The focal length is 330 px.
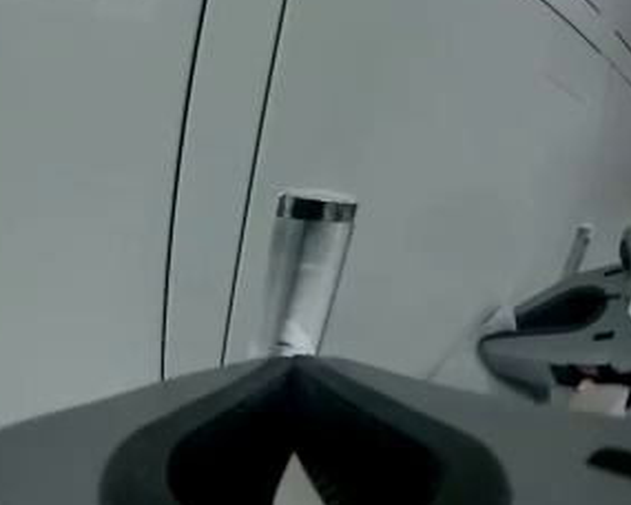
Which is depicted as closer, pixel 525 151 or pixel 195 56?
pixel 195 56

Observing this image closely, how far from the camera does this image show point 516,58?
0.541ft

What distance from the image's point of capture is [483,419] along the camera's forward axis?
7.3 centimetres

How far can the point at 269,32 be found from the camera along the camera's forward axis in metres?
0.112

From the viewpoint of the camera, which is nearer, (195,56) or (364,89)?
(195,56)

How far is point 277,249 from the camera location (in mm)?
156

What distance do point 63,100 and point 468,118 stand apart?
194mm

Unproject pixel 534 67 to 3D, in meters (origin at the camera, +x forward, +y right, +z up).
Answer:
(0.173, 0.143, 0.112)

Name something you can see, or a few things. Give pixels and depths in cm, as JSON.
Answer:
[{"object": "chrome recessed handle", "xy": [304, 273], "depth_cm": 16.8}]

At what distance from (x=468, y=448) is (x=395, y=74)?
145mm

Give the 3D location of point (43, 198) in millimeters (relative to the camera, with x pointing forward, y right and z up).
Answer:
(106, -106, 18)

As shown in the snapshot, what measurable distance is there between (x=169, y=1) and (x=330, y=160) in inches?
3.72

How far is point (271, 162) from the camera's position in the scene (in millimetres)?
136

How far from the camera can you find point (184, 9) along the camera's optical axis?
97 mm

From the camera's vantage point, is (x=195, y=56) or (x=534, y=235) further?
(x=534, y=235)

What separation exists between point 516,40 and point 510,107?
41 millimetres

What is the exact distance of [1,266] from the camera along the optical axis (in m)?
0.109

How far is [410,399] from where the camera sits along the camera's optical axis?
84mm
